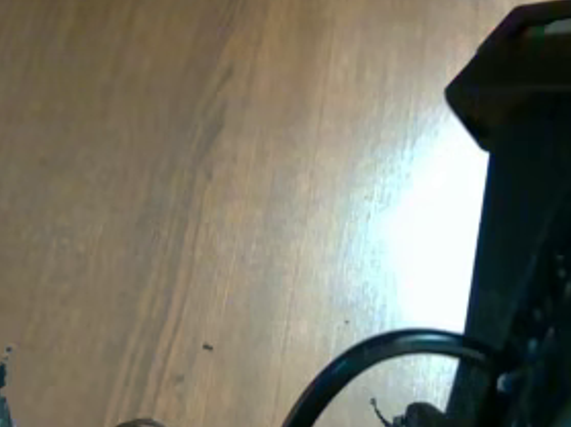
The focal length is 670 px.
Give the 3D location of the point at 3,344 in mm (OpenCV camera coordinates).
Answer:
(-180, 84, 409)

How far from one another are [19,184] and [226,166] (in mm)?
149

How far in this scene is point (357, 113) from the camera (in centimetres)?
53.2

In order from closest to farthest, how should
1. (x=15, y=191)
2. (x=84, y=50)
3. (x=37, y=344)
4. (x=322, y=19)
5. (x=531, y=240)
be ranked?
(x=531, y=240), (x=37, y=344), (x=15, y=191), (x=84, y=50), (x=322, y=19)

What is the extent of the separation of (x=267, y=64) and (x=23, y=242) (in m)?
0.235

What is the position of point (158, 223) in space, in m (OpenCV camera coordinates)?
(-0.090, 0.007, 0.462)

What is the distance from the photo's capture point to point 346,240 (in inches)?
19.11

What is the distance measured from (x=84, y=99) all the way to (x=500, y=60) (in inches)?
16.28

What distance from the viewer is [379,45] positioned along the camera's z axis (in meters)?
0.564

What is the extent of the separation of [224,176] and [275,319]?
0.111 meters

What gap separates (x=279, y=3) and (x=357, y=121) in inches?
5.01

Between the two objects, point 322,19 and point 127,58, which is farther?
point 322,19

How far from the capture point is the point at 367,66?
55.3cm

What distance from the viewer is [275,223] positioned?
1.574 feet

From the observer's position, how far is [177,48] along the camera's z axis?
20.65 inches

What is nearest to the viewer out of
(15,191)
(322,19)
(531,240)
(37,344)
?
(531,240)

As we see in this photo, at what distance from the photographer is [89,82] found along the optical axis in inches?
19.57

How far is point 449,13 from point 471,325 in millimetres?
537

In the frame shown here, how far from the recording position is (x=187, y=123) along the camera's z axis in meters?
0.498

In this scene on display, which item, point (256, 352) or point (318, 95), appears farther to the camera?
point (318, 95)

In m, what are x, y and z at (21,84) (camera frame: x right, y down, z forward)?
(-0.201, -0.098, 0.485)

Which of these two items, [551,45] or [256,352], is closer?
[551,45]

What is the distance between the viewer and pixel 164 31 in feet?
1.735
